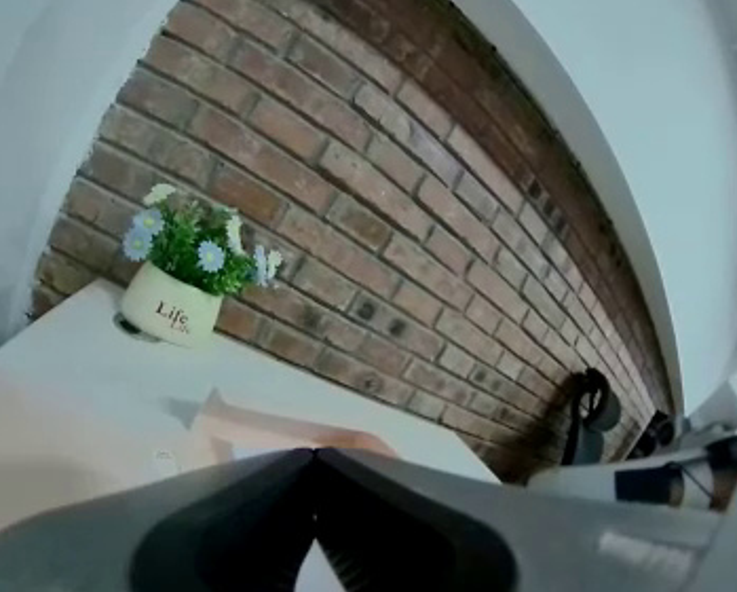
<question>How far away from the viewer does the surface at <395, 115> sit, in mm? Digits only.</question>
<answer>483</answer>
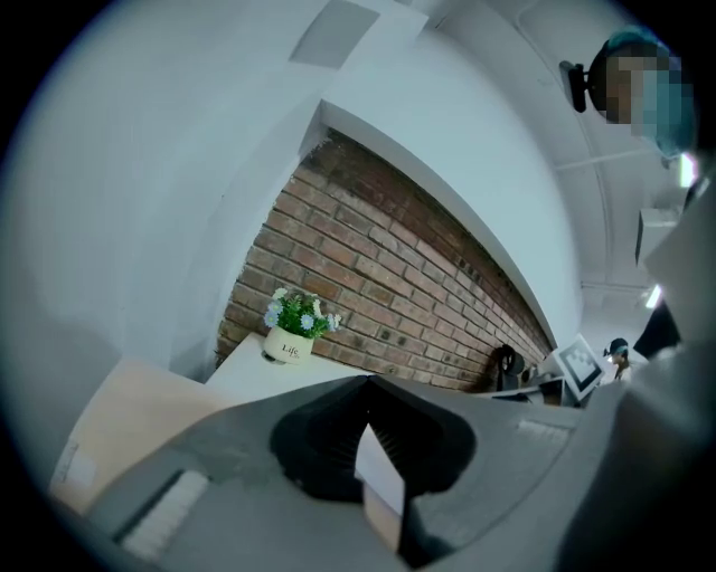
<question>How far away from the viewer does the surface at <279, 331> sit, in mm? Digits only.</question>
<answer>380</answer>
